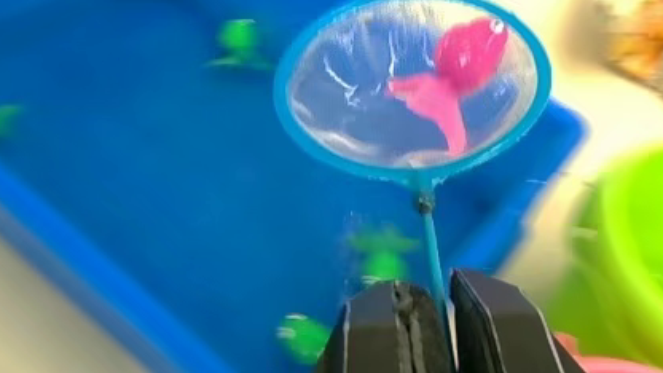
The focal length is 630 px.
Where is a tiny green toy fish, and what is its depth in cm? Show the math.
Location: (303, 335)
Endpoints: (291, 357), (311, 318)
Apparent span = √((311 − 291)² + (357 − 318)²) = 44 px
Actual span ≈ 1.8 cm
Depth = focal length × actual span / apparent span = 630 × 1.8 / 44 = 25.8 cm
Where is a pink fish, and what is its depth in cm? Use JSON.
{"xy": [469, 50], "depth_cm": 18.0}
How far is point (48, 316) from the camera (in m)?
0.258
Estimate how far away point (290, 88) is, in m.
0.175
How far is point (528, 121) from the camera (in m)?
0.169
